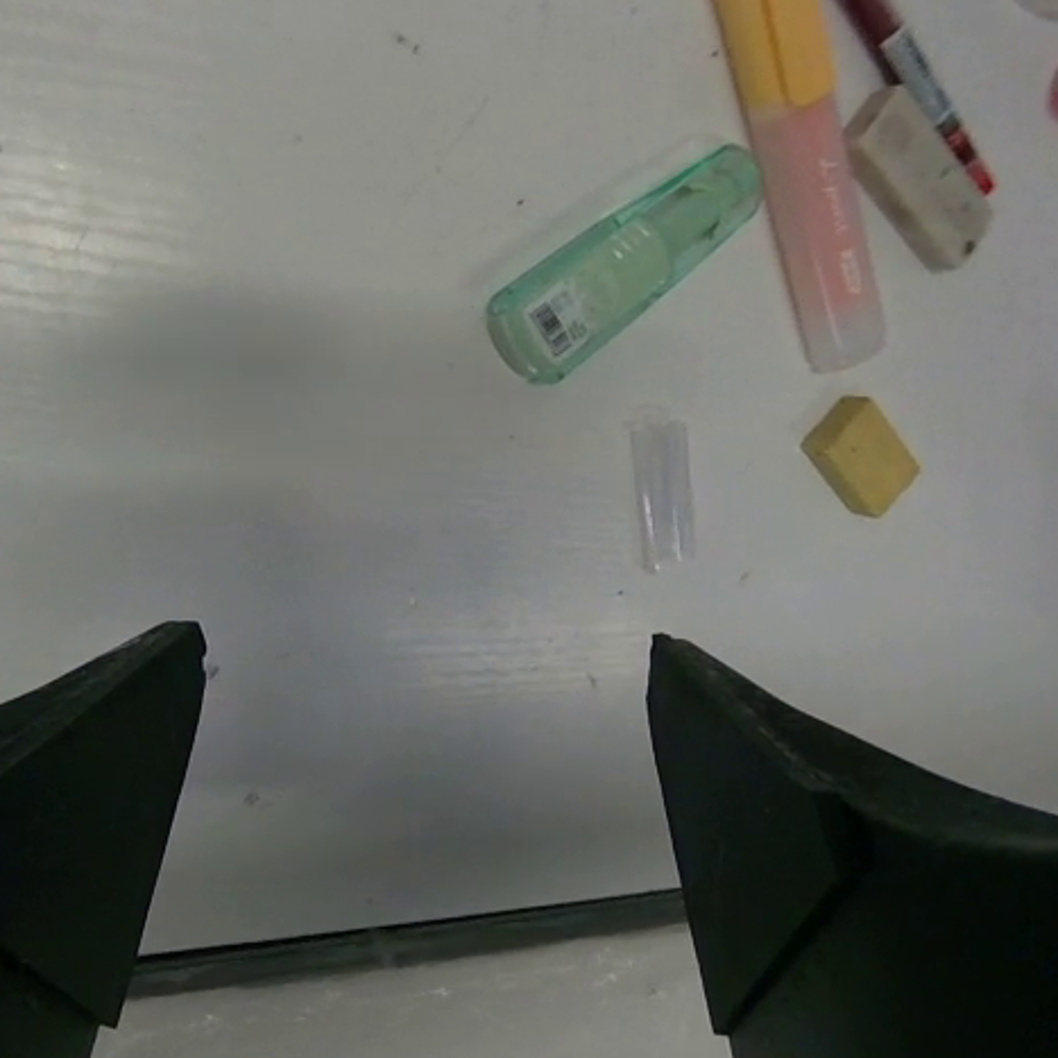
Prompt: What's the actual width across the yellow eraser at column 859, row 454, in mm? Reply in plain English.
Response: To grasp the yellow eraser at column 859, row 454, the gripper must open about 24 millimeters.

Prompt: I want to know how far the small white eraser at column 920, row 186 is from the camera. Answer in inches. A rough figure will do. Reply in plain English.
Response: Seen from the camera, the small white eraser at column 920, row 186 lies at a depth of 10 inches.

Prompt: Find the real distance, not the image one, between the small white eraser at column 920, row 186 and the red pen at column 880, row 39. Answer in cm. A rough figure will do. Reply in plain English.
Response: The distance of the small white eraser at column 920, row 186 from the red pen at column 880, row 39 is about 4 centimeters.

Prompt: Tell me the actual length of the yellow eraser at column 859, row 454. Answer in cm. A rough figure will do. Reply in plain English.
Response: Measured along its longest side, the yellow eraser at column 859, row 454 is about 3 centimeters.

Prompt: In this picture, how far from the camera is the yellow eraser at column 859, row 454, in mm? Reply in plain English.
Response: Measured from the camera, the yellow eraser at column 859, row 454 is 267 millimeters away.

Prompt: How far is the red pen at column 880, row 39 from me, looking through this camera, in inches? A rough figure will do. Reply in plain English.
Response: The range from the camera to the red pen at column 880, row 39 is 10 inches.

